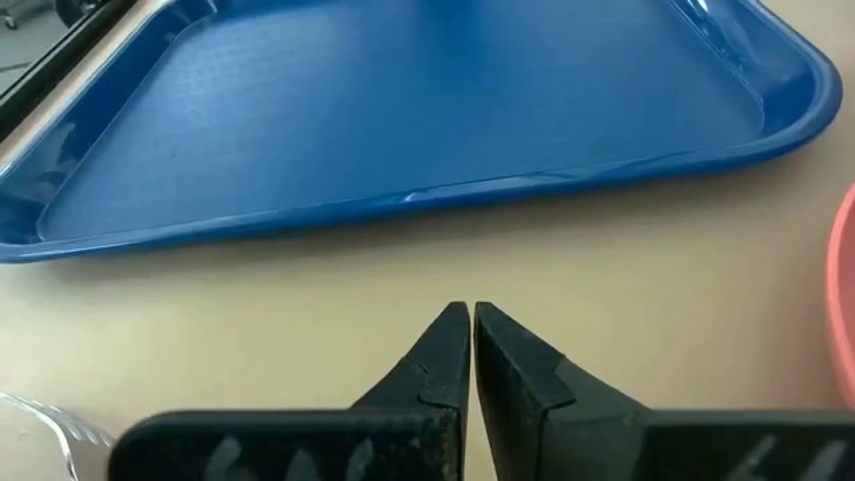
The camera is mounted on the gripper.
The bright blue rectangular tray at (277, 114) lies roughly twenty-four centimetres from the fingertips.
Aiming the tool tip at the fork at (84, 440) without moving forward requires fifteen centimetres to the left and eight centimetres down.
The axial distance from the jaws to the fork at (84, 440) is four centimetres.
